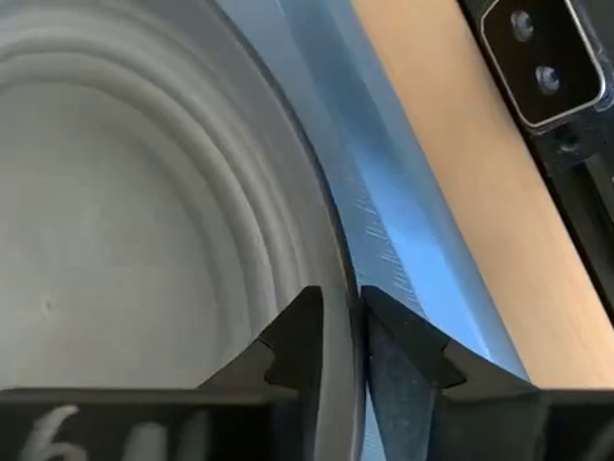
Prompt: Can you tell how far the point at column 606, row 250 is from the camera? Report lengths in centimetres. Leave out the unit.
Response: 14.4

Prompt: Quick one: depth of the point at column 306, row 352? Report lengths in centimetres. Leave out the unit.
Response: 7.1

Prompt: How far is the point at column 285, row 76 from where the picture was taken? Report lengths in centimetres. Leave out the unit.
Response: 15.9

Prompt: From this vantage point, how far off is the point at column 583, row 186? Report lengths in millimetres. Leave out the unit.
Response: 143

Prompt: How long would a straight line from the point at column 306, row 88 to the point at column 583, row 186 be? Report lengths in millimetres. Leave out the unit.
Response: 105

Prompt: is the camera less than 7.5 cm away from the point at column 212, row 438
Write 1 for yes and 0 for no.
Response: 1

